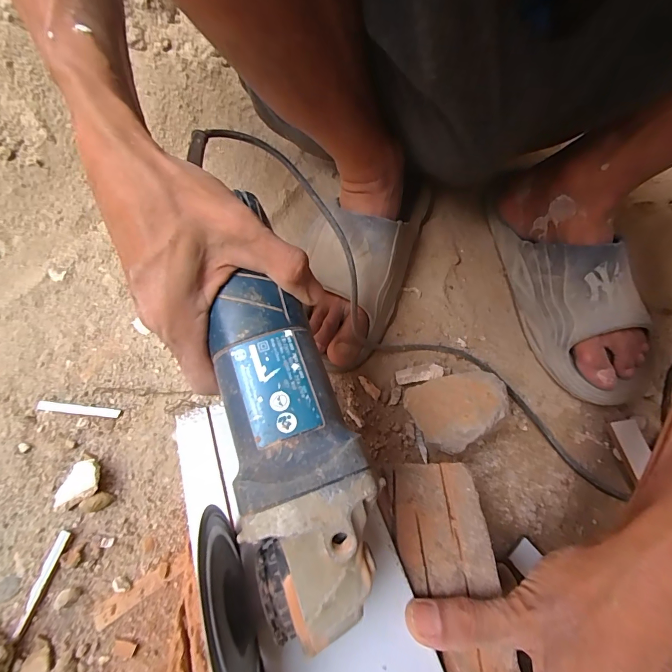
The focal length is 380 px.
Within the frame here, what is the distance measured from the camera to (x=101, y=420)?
0.35 m

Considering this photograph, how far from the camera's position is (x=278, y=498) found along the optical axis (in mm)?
172

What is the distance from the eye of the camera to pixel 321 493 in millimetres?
173

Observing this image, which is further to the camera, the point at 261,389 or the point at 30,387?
the point at 30,387

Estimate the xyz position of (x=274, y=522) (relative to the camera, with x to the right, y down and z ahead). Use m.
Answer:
(-0.028, 0.084, 0.169)

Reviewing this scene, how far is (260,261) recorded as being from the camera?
20.7 centimetres

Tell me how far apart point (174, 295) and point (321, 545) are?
0.466 ft

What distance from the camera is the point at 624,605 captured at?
173 mm

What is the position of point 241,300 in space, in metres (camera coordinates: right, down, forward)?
(-0.054, -0.020, 0.214)

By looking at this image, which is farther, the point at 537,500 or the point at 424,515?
the point at 537,500

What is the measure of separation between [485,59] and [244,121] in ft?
1.20

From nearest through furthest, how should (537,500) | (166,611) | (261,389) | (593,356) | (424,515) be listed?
(261,389), (424,515), (166,611), (537,500), (593,356)

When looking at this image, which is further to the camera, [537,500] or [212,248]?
[537,500]

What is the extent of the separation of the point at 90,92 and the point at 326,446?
0.22 m

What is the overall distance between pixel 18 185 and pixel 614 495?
26.63 inches

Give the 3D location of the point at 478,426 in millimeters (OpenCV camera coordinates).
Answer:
(118, 75, 310)

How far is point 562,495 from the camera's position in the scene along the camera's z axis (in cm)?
34.1

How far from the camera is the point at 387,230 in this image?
1.222 feet

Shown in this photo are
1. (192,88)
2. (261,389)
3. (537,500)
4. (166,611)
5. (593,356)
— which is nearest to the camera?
(261,389)

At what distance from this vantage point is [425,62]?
223 millimetres

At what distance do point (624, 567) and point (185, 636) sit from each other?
0.769 ft

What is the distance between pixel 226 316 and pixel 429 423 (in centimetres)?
21.2

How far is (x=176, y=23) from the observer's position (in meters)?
0.49
